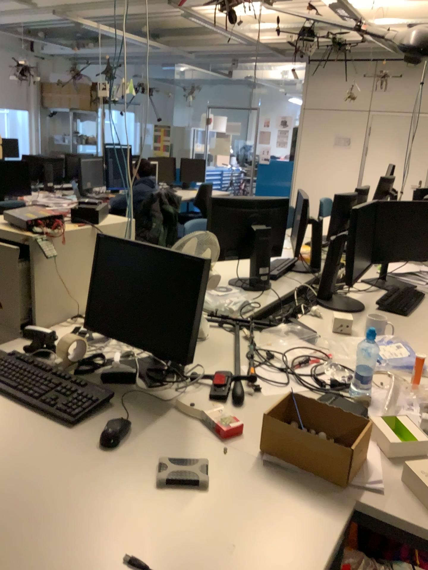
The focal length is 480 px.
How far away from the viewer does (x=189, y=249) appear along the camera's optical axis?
1757 millimetres

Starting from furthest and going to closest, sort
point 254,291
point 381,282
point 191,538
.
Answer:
1. point 381,282
2. point 254,291
3. point 191,538

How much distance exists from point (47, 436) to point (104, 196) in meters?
1.26

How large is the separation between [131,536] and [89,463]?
9.8 inches

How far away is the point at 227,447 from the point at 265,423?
118 millimetres

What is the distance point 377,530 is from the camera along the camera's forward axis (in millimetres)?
1187

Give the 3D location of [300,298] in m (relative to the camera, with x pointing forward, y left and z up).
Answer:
(2.52, -0.46, -0.10)

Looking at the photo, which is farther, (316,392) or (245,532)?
(316,392)

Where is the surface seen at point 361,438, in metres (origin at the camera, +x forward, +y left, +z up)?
(1.21, -0.37, -0.40)

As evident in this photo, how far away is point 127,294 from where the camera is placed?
159cm

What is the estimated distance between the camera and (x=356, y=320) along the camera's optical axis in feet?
7.38

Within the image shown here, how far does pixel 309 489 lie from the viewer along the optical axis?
1118mm

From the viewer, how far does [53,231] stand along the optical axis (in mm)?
1873

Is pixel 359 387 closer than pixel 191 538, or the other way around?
pixel 191 538

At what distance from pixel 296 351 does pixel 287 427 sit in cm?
68

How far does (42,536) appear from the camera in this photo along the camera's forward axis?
3.06ft

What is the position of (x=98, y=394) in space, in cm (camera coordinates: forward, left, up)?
(142, 34, -34)

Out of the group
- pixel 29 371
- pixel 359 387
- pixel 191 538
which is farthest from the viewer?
pixel 359 387

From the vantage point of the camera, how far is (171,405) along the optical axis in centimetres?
142

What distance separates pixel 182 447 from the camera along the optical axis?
4.05ft

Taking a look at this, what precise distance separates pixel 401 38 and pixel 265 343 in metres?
1.70

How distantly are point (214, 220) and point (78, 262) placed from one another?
0.85 metres

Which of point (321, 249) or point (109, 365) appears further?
point (321, 249)
